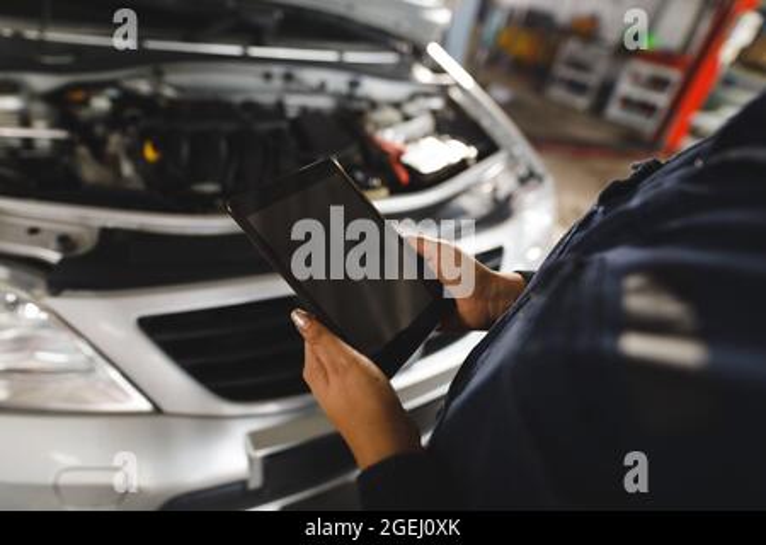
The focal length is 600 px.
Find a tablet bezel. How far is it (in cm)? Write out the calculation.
Position in the image: (300, 184)
Edge pixels: (264, 186), (421, 343)
Size in pixels = √((421 − 264)² + (343 − 186)²) = 222 px
Real size ≈ 20.0 cm
Distance from the camera = focal length × real size ÷ size in pixels = 600 × 20.0 ÷ 222 = 54.1 cm
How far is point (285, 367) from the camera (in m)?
0.60
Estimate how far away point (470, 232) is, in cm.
73.1
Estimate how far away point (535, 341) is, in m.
0.32
